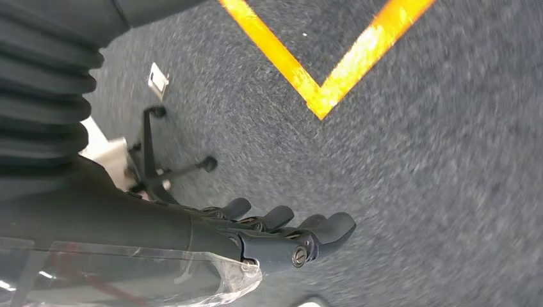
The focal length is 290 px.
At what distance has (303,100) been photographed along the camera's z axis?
906 mm
